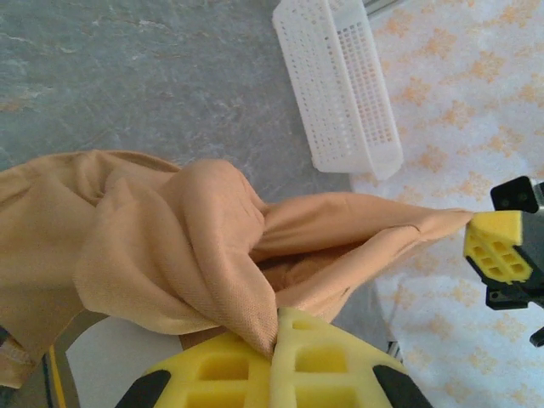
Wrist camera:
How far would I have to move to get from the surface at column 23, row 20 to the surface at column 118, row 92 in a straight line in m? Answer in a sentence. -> They're about 0.074 metres apart.
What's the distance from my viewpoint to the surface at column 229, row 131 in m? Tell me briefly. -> 0.395 metres.
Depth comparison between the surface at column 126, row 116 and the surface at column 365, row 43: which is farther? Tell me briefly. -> Farther: the surface at column 365, row 43
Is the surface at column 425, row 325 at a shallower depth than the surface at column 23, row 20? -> No
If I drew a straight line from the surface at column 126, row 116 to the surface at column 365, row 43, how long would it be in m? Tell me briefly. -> 0.562 metres or so.
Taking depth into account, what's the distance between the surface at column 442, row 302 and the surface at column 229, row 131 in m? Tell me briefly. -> approx 0.596 metres
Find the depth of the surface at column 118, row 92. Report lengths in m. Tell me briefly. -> About 0.279 metres.
